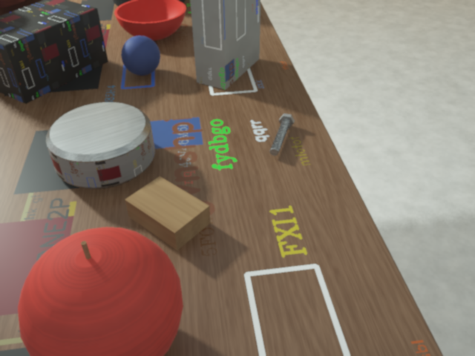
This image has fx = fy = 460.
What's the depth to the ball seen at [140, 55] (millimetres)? approximately 491 mm
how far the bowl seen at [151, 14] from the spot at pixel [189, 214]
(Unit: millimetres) approximately 403 mm
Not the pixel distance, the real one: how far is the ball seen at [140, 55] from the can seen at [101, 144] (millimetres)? approximately 170 mm
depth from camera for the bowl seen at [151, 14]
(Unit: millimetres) approximately 627 mm
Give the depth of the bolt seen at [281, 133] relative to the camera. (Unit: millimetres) approximately 412 mm
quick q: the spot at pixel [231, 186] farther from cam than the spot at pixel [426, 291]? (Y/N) N
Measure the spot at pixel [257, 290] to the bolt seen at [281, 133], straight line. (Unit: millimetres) approximately 165 mm
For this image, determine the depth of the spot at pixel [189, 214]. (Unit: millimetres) approximately 322 mm
